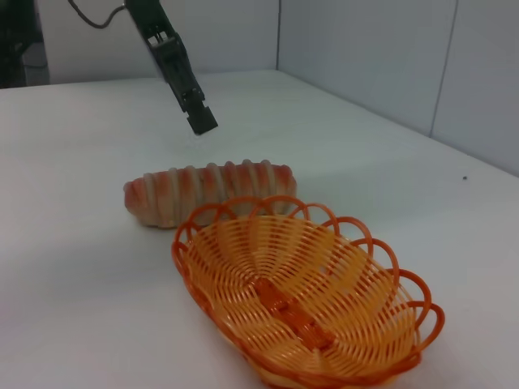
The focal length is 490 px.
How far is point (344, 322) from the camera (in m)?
0.289
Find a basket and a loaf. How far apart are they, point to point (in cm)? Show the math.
Basket: at (300, 301), depth: about 30.9 cm
Loaf: at (206, 190), depth: about 39.3 cm
Gap across the image: about 9.9 cm
Depth gap = 39.3 - 30.9 = 8.4 cm
Total distance = sqrt(gap across the image^2 + depth gap^2) = sqrt(9.9^2 + 8.4^2) = 13.0 cm
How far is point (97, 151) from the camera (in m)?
0.542
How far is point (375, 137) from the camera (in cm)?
61.2
